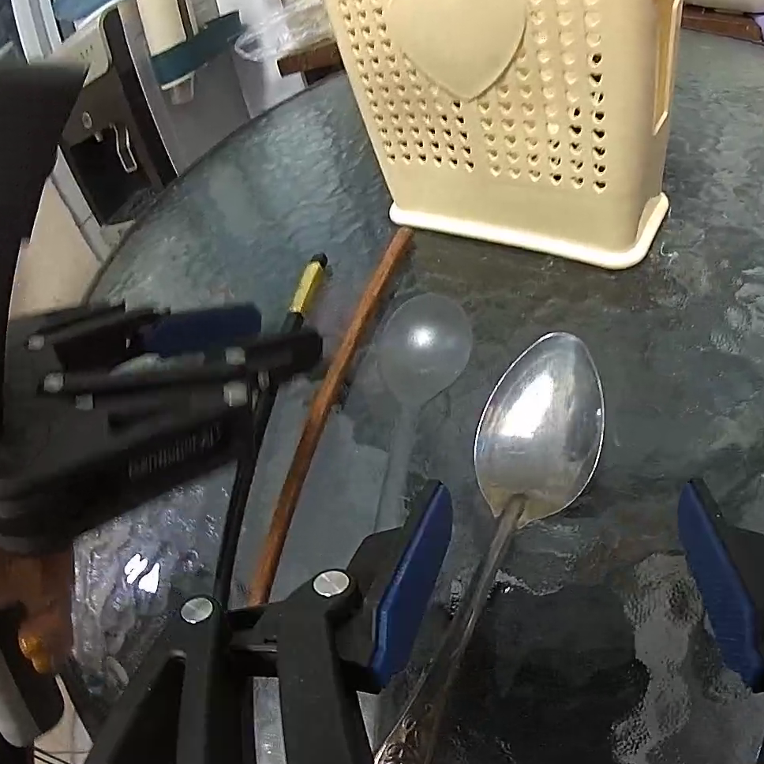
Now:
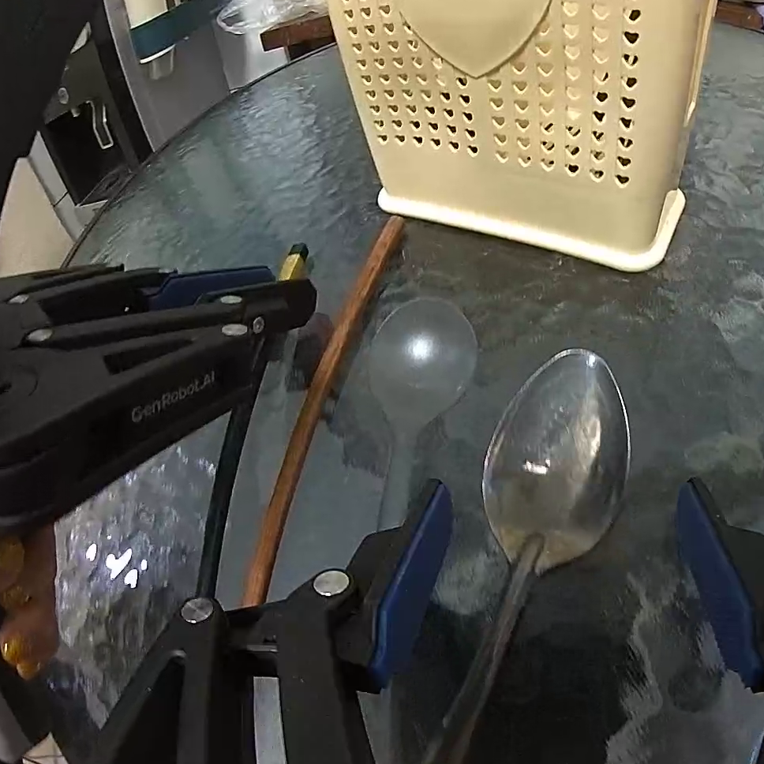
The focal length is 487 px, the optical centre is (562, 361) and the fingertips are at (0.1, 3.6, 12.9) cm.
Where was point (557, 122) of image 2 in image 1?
[540, 137]
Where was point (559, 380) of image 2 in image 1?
[541, 361]
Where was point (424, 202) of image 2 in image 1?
[429, 213]
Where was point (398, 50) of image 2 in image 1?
[400, 78]
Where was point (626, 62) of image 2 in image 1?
[593, 81]
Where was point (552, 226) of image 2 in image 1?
[543, 230]
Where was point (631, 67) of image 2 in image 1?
[597, 85]
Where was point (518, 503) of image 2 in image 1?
[504, 469]
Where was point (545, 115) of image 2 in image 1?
[529, 131]
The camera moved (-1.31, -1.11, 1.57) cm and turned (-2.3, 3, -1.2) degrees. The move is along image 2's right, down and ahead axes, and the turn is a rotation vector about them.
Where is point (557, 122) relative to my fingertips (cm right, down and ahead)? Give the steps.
In image 1: (540, 137)
Lens distortion: significant, but it mostly cancels in the depth
Without the rotation = (540, 137) rotated by (2.3, -3, 1.2) degrees = (519, 111)
Shift in x = 519 - 557 = -38 px
Pixels from centre = 519 - 562 = -43 px
Depth = (focal length · move right - pixels from centre · move ahead) / shift = (487 · (-1.31) - (-43) · 1.57) / (-38) = (-637.97 - (-67.51)) / (-38) = -570.46 / (-38) = 15.0 cm
Right of the camera ≈ -0.2 cm
Down from the camera ≈ -8.0 cm
Offset = (right, down, depth) - fingertips = (-0.2, -8.0, 15.0) - (0.1, 3.6, 12.9) = (-0.3, -11.6, 2.1) cm
Would the fingertips close on that exact spot? no
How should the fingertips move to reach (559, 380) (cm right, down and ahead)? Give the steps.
In image 1: (541, 361)
Lens distortion: small
Without the rotation = (541, 361) rotated by (2.3, -3, 1.2) degrees = (516, 341)
Shift in x = 516 - 559 = -43 px
Pixels from centre = 516 - 562 = -46 px
Depth = (focal length · move right - pixels from centre · move ahead) / shift = (487 · (-1.31) - (-46) · 1.57) / (-43) = (-637.97 - (-72.22)) / (-43) = -565.75 / (-43) = 13.2 cm
Right of the camera = (x - centre x) · depth / focal length = (559 - 562) · 13.2 / 487 = -0.1 cm
Down from the camera = (y - centre y) · depth / focal length = (380 - 361) · 13.2 / 487 = 0.5 cm
Offset = (right, down, depth) - fingertips = (-0.1, 0.5, 13.2) - (0.1, 3.6, 12.9) = (-0.2, -3.1, 0.3) cm
Would the fingertips close on that exact spot? no
